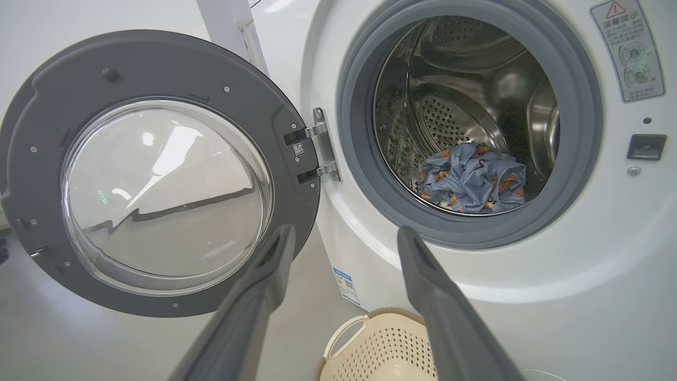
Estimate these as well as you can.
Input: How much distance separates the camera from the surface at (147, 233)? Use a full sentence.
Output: The camera is separated from the surface at (147, 233) by 36.6cm.
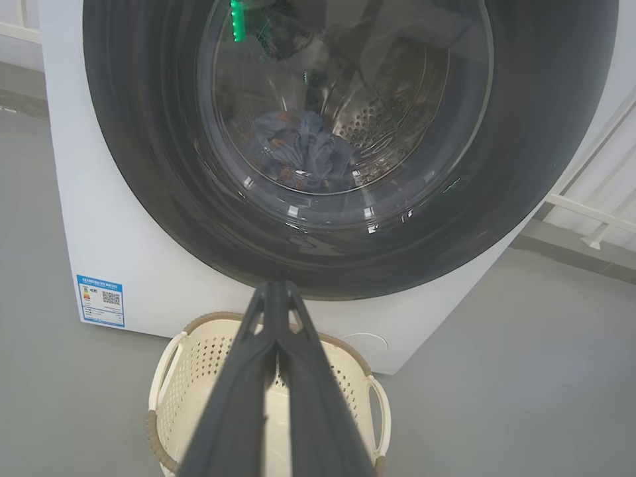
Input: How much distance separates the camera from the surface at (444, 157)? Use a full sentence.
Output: The camera is separated from the surface at (444, 157) by 36.9cm.
